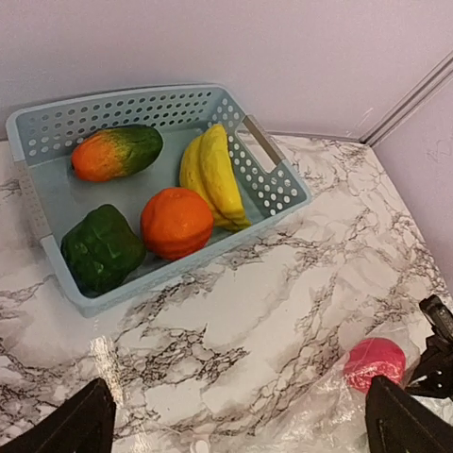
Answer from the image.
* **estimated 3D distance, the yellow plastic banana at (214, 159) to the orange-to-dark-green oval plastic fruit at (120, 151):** 10.6 centimetres
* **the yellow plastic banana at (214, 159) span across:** 3.5 centimetres
